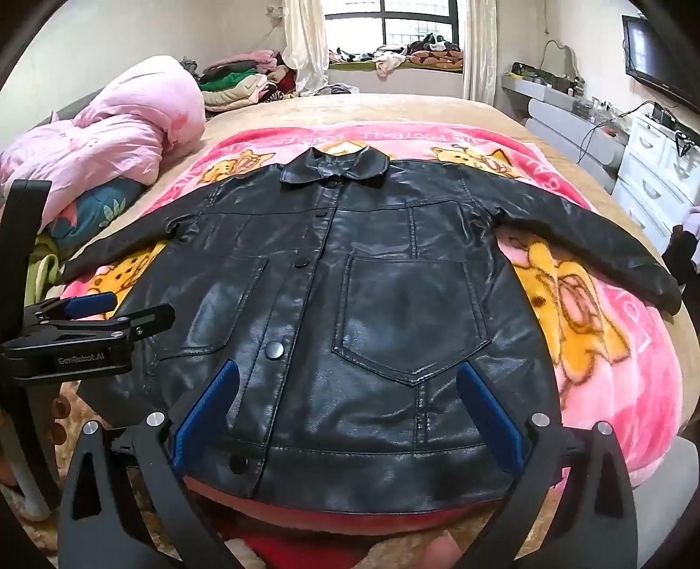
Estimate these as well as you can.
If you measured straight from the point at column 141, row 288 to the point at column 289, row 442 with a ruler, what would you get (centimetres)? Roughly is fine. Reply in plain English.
A straight line from the point at column 141, row 288 to the point at column 289, row 442 would be 27 cm long.
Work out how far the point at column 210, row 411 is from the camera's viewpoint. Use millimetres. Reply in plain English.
Relative to the camera, the point at column 210, row 411 sits at a depth of 81 mm.
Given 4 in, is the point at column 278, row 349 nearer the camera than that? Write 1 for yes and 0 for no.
0
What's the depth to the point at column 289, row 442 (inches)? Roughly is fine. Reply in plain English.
The point at column 289, row 442 appears at a camera distance of 6 in.
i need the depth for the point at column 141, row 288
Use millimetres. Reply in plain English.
The depth of the point at column 141, row 288 is 270 mm.
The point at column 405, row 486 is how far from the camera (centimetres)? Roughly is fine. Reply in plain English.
The depth of the point at column 405, row 486 is 13 cm.
